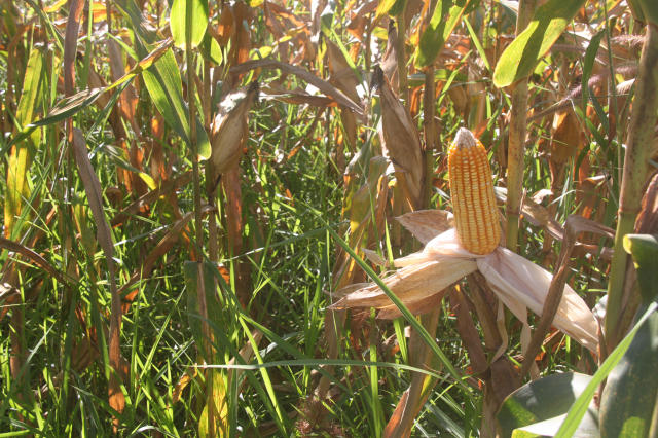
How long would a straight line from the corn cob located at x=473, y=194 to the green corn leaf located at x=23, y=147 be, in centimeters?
86.0 centimeters.

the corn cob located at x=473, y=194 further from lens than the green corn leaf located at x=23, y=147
Nope.

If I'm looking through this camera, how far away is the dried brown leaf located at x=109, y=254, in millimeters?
1448 millimeters.

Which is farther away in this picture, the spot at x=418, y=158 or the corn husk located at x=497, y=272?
The spot at x=418, y=158.

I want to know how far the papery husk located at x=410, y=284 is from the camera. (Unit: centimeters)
131.3 centimeters.

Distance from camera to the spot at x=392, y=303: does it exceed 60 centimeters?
Yep.

